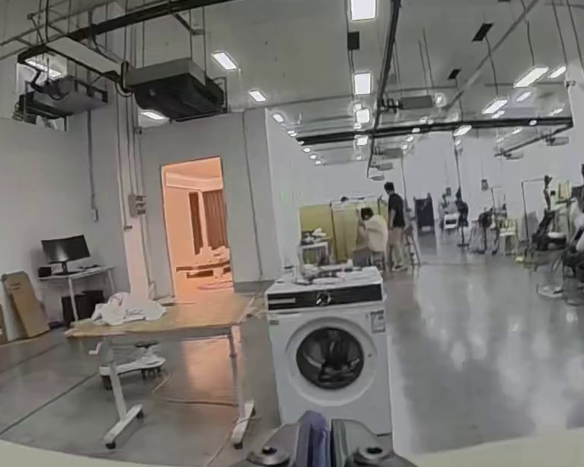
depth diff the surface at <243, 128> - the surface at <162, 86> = 4.2 feet.
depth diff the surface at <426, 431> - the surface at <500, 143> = -18.7 feet.
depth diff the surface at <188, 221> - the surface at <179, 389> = 14.8 feet.
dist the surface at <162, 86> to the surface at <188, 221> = 8.5 feet.
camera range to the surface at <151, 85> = 19.4 feet.
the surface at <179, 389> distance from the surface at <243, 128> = 16.5 feet.
